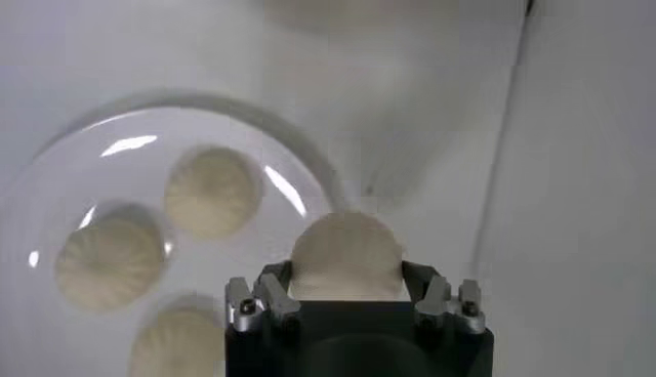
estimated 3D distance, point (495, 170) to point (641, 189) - 0.191 metres
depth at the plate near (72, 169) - 0.315 metres
